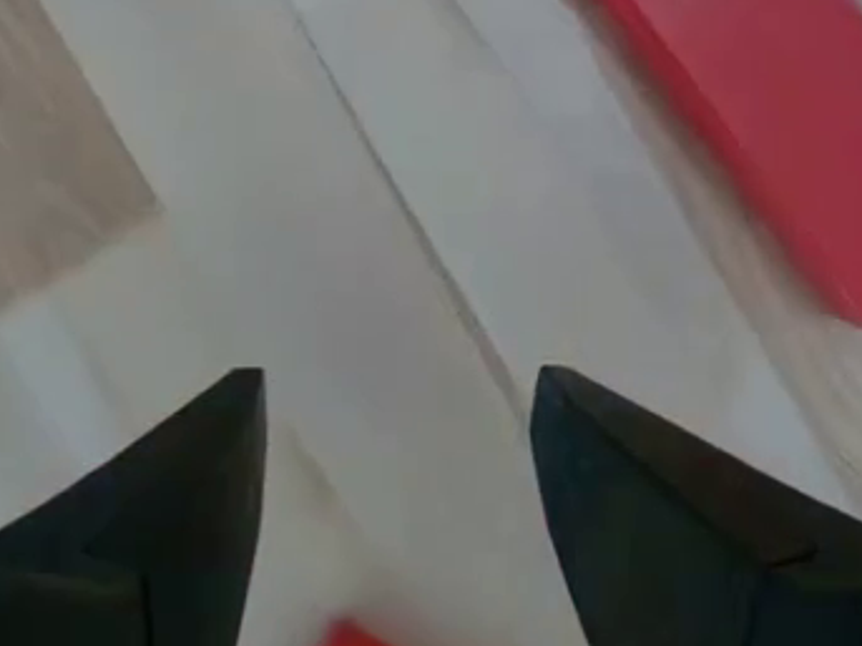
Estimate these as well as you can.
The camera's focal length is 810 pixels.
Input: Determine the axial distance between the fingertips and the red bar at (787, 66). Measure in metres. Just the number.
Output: 0.045
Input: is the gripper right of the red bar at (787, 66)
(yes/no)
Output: No
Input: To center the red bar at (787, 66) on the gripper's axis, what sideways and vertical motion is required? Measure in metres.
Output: 0.068 to the right / 0.040 up
